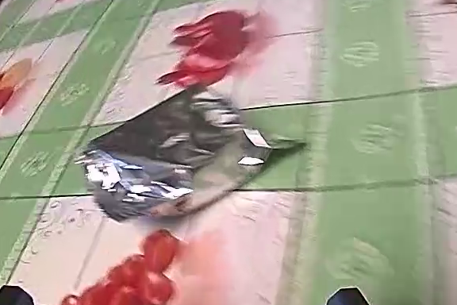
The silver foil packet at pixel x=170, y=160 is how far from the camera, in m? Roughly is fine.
About 0.21 m from the camera.

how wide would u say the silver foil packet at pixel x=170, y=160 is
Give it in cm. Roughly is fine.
8 cm wide.

